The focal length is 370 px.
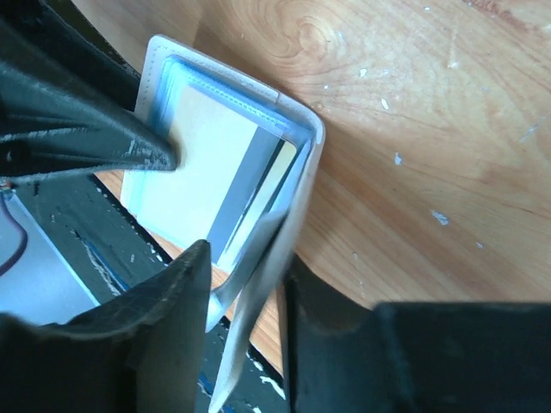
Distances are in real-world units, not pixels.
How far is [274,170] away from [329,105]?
3.5cm

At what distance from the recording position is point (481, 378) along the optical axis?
0.031 m

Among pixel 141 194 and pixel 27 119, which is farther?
pixel 141 194

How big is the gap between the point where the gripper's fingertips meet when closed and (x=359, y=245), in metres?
0.051

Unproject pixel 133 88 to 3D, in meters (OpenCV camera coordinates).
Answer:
(-0.064, -0.053, 0.162)

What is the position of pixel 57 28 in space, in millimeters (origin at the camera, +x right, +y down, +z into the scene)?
(-89, -73, 145)

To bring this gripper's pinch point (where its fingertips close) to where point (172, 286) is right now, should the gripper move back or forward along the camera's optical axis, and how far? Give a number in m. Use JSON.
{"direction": "back", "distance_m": 0.055}

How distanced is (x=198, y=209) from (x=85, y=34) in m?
0.090

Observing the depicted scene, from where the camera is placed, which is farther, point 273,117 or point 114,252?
point 114,252

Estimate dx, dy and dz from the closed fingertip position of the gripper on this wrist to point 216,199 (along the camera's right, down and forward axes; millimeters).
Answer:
(-14, -21, 23)

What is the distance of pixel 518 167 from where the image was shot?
0.119m

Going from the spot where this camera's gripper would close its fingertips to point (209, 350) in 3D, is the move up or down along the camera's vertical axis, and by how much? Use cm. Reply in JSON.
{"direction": "down", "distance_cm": 8.4}

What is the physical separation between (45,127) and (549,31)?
17.9cm

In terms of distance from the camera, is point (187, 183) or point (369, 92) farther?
point (187, 183)

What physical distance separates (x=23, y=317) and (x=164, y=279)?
22.33 inches

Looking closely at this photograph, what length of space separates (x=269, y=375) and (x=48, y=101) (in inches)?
7.48

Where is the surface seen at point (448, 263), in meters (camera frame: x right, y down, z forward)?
(0.065, 0.021, 0.141)

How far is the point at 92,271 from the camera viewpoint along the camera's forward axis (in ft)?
1.069

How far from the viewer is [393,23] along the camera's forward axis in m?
0.127

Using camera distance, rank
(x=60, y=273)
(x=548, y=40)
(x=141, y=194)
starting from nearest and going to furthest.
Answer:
(x=548, y=40) → (x=141, y=194) → (x=60, y=273)

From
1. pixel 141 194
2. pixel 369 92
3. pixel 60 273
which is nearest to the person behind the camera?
pixel 369 92

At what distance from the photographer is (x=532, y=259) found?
0.125 metres

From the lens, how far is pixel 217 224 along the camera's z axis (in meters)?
0.176

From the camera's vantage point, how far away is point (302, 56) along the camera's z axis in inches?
5.92

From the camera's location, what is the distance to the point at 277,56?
0.157 metres

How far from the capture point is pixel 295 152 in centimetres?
14.9

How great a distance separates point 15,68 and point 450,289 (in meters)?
0.179
